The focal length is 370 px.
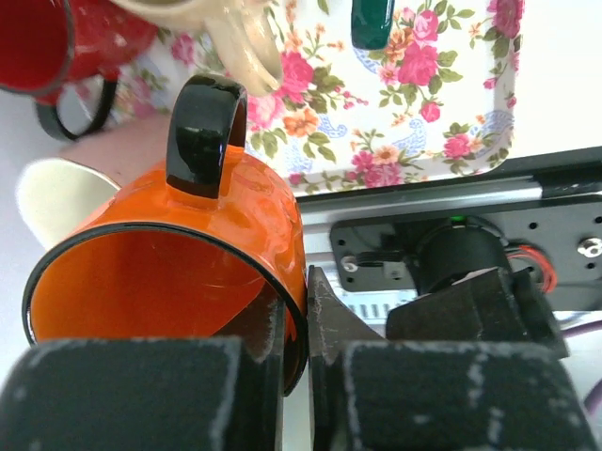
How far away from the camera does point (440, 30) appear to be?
214mm

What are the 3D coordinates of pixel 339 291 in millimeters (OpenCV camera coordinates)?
(33, 59, 344)

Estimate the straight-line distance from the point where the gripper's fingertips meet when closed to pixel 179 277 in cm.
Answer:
5.5

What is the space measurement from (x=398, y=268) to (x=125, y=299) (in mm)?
226

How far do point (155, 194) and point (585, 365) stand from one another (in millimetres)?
400

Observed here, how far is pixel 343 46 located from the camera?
0.229 meters

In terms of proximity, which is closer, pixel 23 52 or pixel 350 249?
pixel 23 52

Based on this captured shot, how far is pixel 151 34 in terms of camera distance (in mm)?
238

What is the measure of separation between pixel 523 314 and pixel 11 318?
33.1 centimetres

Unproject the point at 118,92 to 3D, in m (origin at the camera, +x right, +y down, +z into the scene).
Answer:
(-0.141, -0.103, 0.276)

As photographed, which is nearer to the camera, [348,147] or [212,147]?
[212,147]

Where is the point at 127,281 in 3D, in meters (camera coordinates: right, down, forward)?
(-0.072, 0.022, 0.148)

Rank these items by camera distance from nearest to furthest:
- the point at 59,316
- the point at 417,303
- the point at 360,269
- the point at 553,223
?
the point at 59,316 → the point at 417,303 → the point at 553,223 → the point at 360,269

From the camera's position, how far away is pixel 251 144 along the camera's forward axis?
27.8cm

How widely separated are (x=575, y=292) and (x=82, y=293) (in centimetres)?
33.9

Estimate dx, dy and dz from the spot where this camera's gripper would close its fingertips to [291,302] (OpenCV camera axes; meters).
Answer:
(-0.002, 0.002, -0.049)

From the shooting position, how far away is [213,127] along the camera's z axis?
9.6cm

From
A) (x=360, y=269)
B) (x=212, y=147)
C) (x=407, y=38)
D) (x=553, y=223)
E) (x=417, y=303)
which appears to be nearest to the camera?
(x=212, y=147)

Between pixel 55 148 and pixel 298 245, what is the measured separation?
280 mm

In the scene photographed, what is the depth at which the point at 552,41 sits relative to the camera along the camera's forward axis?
8.21 inches

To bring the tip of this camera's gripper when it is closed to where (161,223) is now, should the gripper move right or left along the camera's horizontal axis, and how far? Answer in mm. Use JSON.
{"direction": "left", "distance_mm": 36}

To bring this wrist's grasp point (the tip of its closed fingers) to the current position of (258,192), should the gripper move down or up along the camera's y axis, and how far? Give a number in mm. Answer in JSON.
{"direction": "up", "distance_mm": 30}

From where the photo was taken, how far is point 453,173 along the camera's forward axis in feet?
0.804

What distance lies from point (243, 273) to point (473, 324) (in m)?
0.110

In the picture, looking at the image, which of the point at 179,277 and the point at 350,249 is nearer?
the point at 179,277

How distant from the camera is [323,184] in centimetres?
27.4

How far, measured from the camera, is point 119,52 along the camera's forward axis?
215mm
